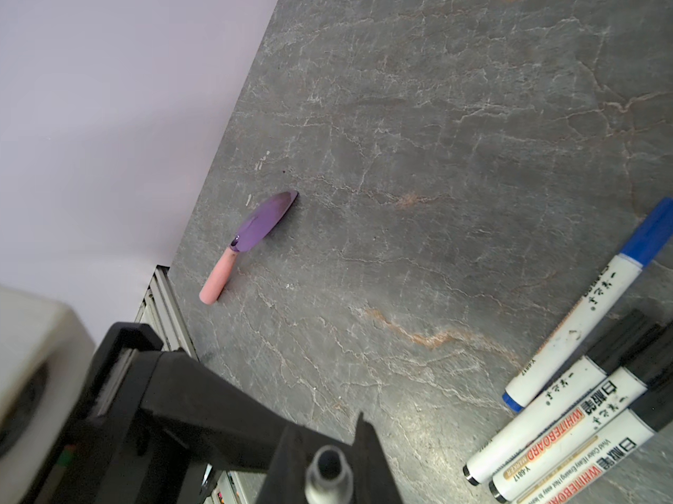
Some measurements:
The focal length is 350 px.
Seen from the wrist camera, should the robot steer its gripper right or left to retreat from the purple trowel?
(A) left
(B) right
(B)
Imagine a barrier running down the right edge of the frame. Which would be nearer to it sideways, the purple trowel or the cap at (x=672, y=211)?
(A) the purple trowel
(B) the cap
(B)
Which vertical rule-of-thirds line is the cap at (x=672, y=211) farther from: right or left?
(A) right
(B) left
(B)
